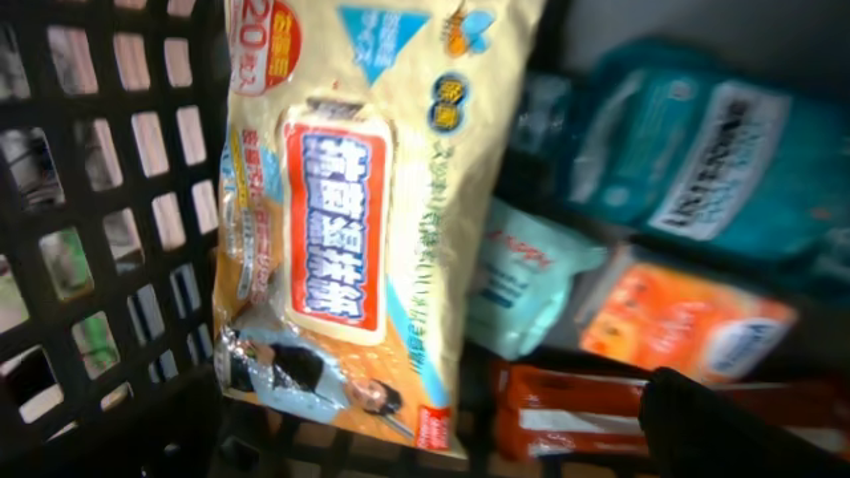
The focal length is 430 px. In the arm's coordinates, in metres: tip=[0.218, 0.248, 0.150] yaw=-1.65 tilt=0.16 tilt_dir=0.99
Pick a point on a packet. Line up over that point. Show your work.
Packet: at (535, 252)
Spot straight below the gripper: (453, 254)
Gap right in the picture ≈ 0.034 m
Gap up in the picture ≈ -0.008 m
Picture right, in the arm's axes = (cos(yaw), sin(yaw)) = (cos(-1.65), sin(-1.65)) = (-0.079, -0.997)
Picture up, in the arm's axes = (-sin(yaw), cos(yaw)) = (0.997, -0.079)
Move = gap right * picture right + gap up * picture up = 0.034 * (-0.079, -0.997) + (-0.008) * (0.997, -0.079) = (-0.011, -0.033) m
Goal = tip + move = (0.218, 0.248) + (-0.011, -0.033) = (0.207, 0.215) m
Distance to move = sqrt((-0.011)^2 + (-0.033)^2) = 0.035 m
Lined up before moving (within 0.02 m)? 0.035 >= 0.02, so no
